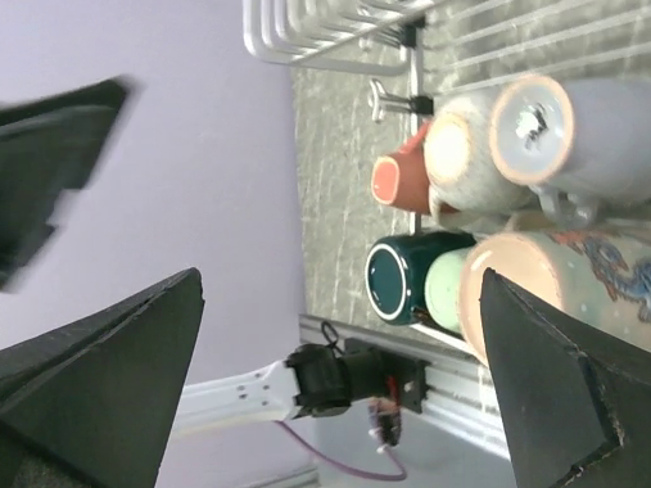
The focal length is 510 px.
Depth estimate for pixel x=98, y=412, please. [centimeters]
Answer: 9.5 centimeters
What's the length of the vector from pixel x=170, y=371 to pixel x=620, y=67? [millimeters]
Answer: 401 millimeters
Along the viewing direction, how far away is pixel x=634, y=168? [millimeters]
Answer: 288 millimeters
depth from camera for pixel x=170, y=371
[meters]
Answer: 0.128 meters
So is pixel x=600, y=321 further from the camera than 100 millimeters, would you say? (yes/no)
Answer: yes
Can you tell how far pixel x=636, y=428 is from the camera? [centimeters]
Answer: 6.3 centimeters
